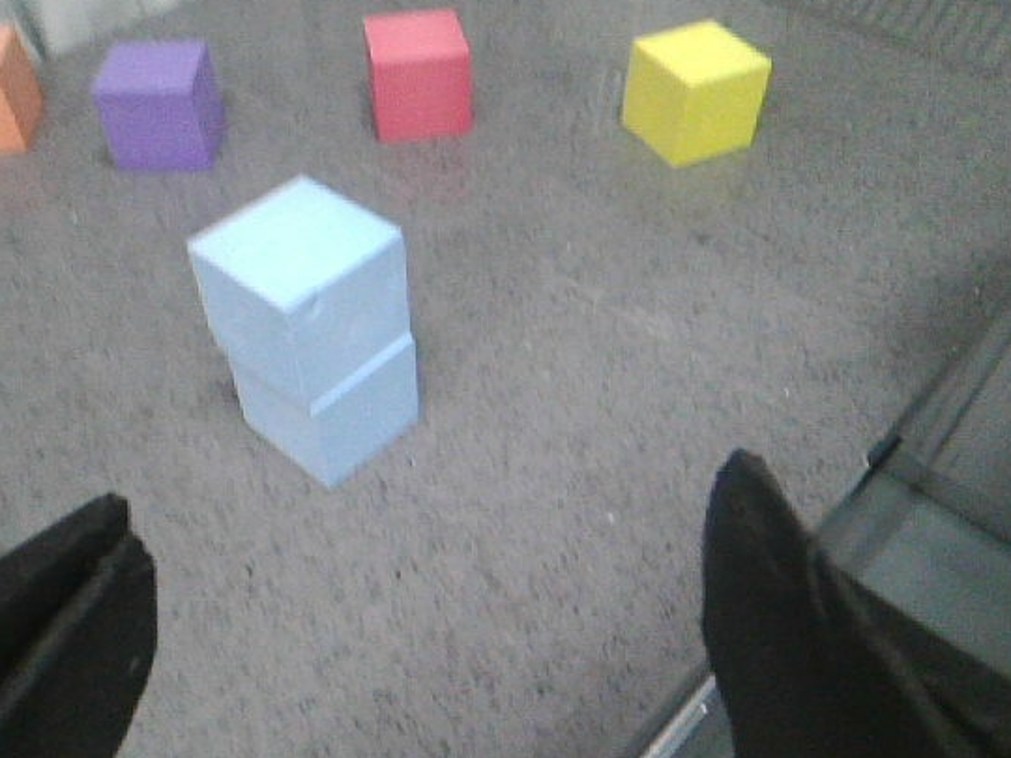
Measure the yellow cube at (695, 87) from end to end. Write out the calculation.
Physical span ≈ 9.2 cm
Endpoints: (684, 163), (706, 21)
Span in pixels = √((706 − 684)² + (163 − 21)²) = 144 px
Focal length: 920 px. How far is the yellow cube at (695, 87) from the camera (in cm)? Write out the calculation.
Depth = focal length × physical span / span in pixels = 920 × 9.2 / 144 = 58.8 cm
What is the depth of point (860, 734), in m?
0.079
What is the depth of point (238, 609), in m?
0.377
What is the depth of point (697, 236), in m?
0.534
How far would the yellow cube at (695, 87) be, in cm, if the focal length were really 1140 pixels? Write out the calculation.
Depth = focal length × physical span / span in pixels = 1140 × 9.2 / 144 = 72.8 cm
